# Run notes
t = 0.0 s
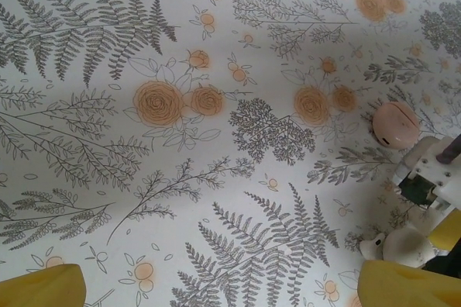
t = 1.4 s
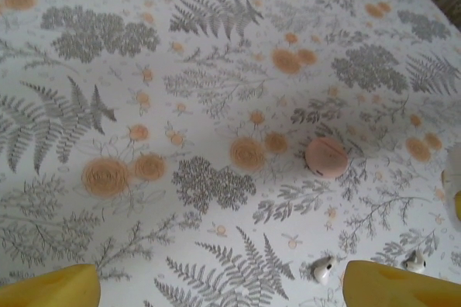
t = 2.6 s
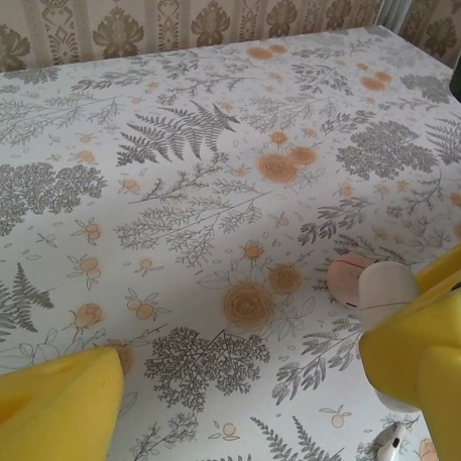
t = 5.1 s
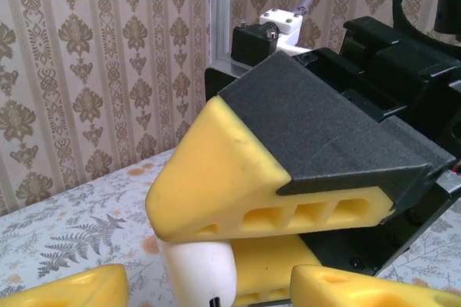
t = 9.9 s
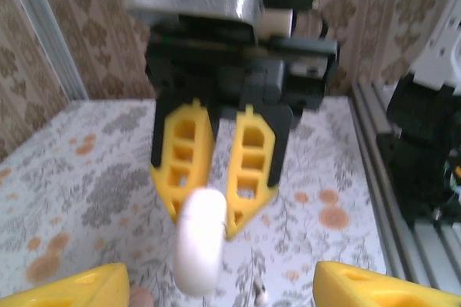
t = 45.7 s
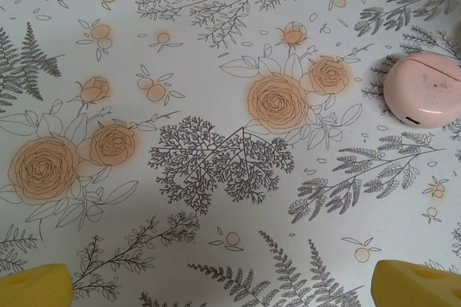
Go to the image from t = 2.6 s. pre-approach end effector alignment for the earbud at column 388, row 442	7.3cm to the right, 16.6cm down.
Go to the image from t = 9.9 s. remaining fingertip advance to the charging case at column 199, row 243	2.3cm.
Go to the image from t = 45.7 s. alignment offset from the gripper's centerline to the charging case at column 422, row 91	12.1cm to the right, 3.4cm up.
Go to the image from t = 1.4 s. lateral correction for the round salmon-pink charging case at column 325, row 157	11.9cm to the right.
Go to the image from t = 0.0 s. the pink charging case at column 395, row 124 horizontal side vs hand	Right.
